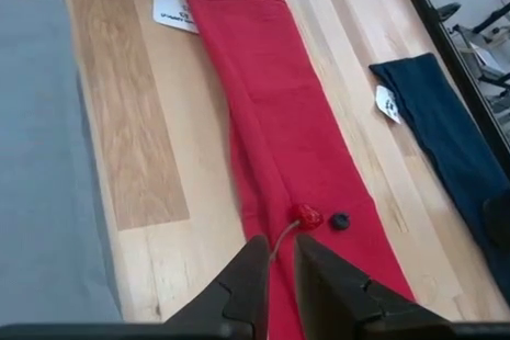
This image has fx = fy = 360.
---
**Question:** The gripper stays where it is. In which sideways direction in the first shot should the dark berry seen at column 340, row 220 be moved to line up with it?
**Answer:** Left.

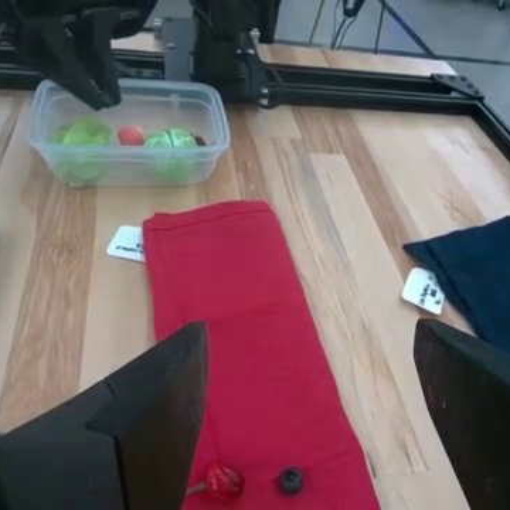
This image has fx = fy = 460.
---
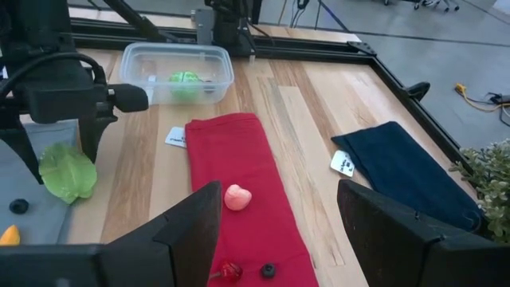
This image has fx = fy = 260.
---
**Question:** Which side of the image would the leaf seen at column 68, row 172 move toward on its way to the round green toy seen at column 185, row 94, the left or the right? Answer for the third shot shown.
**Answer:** Right.

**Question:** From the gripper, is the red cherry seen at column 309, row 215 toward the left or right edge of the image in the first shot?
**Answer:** Right.

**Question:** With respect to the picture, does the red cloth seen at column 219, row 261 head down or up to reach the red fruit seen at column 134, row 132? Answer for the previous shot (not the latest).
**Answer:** Up.

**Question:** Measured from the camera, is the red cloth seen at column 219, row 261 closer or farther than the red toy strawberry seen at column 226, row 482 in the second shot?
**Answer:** Farther.

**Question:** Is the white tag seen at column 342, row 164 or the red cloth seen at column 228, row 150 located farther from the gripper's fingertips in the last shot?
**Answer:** The white tag.

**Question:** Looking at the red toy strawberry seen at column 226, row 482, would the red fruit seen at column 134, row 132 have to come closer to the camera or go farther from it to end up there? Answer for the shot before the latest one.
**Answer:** Closer.

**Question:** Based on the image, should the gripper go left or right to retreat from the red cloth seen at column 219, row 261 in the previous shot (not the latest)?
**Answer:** Right.

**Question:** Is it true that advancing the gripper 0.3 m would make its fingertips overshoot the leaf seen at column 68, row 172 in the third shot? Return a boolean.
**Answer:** True

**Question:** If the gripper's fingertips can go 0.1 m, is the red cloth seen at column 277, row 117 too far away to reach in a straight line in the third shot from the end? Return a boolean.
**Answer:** True

